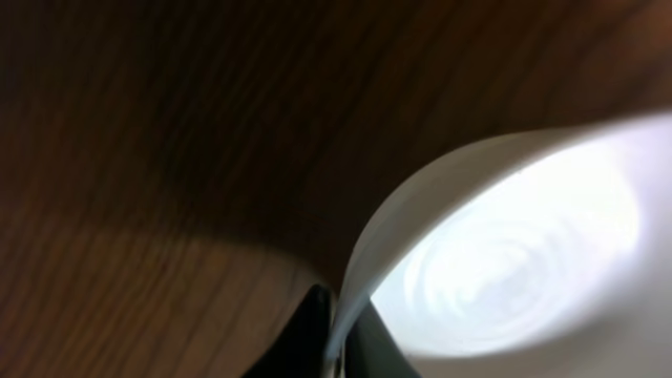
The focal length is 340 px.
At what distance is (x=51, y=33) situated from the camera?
0.287 ft

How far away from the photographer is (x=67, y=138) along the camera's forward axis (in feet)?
0.315

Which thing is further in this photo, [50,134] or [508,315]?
[508,315]

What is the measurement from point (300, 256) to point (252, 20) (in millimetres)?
69

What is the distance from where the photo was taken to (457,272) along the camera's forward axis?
10.9 centimetres

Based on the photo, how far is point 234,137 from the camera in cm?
9.7

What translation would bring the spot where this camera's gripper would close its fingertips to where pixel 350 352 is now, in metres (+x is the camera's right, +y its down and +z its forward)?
(0.004, -0.002, -0.027)

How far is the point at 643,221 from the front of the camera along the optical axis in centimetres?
10.6

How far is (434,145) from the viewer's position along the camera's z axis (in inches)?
3.87

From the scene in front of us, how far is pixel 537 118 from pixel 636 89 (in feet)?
0.091

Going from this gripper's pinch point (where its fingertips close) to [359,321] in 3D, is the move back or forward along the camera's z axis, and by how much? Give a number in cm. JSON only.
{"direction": "back", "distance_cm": 2.2}

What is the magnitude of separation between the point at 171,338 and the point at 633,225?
0.157 metres

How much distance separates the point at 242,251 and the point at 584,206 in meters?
0.107

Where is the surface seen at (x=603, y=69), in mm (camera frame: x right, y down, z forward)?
(74, -32, 93)

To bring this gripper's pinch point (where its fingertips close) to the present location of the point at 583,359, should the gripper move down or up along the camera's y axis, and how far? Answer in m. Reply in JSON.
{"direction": "down", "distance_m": 0.027}

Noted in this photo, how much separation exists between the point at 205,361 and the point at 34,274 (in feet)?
0.207

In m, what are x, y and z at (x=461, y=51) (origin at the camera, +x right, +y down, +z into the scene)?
(0.034, -0.036, 0.091)

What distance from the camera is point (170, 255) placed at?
0.108 meters

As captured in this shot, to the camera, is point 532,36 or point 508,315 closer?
point 532,36

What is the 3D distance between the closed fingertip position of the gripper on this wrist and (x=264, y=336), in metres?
0.038

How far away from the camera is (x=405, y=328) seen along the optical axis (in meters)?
0.116

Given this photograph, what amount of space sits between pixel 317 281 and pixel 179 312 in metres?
0.049

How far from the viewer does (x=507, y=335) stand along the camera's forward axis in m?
0.120

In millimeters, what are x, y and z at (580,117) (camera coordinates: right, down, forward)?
(71, -20, 97)
